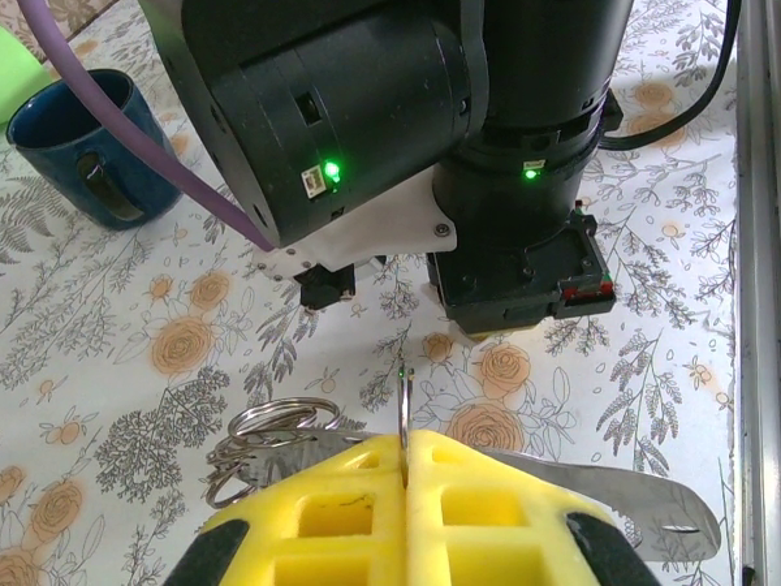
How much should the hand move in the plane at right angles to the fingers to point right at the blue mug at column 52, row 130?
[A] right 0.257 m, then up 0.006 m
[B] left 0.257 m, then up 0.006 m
B
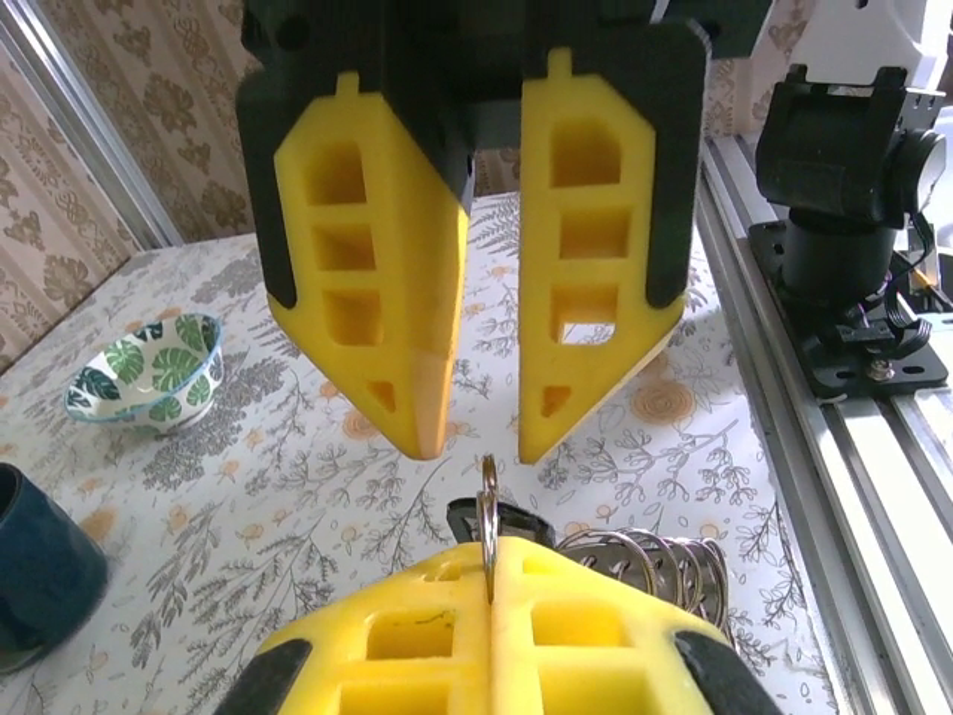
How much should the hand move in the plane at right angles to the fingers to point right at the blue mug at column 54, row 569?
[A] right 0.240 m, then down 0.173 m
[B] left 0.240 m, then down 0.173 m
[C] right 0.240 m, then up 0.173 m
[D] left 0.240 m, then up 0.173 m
B
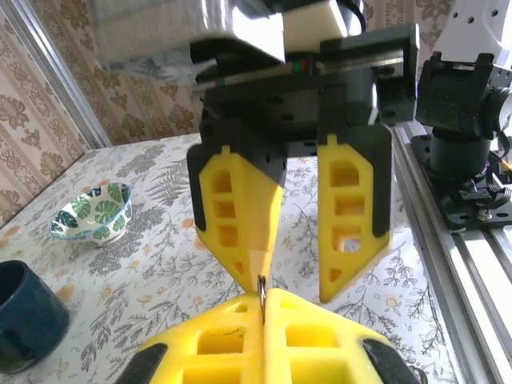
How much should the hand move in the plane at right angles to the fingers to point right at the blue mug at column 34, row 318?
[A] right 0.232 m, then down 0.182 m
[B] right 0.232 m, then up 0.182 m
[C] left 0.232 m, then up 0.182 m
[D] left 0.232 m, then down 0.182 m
D
